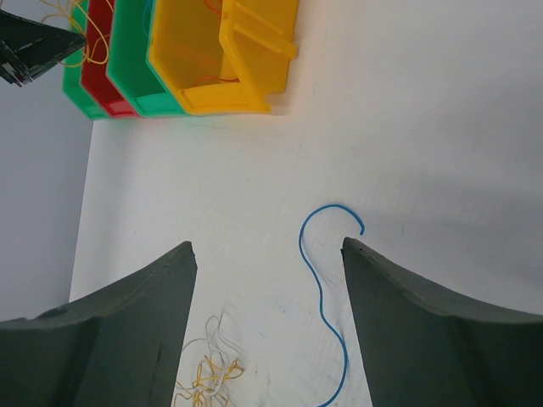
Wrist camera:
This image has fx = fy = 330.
Prompt: Estimate the distance from the camera to the point at (517, 239). [inches] No need to be exact. Write numbers in words.
Response: seven inches

Prompt: Need depth of the point at (360, 155) from the camera. [inches] No need to be exact. Write numbers in words.
Response: nine inches

Prompt: Which one's nearer, the point at (27, 248) or the point at (219, 292)?
Response: the point at (219, 292)

Prompt: depth of the point at (243, 33)
[inches] No need to be exact. Write numbers in words.
Response: nine inches

